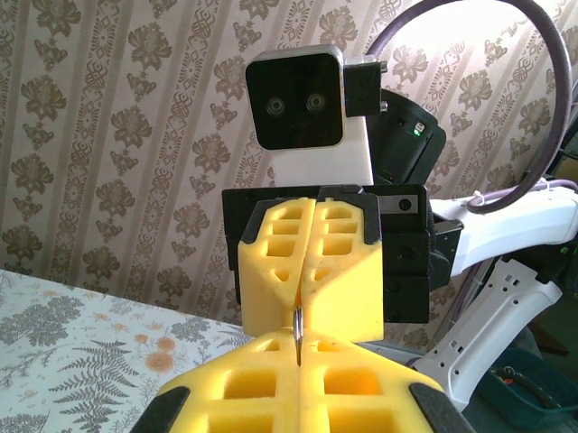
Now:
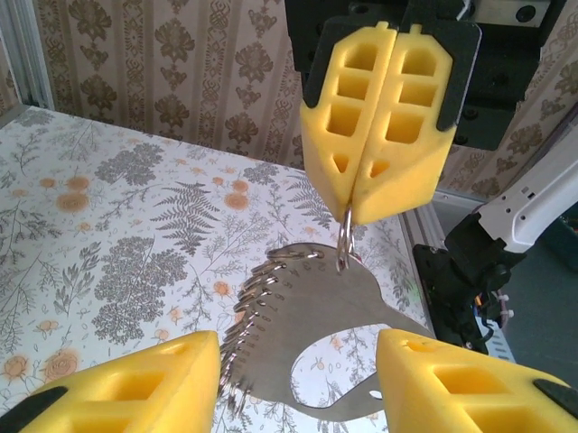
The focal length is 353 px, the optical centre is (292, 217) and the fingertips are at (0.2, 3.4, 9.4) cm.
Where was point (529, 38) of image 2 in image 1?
[414, 222]
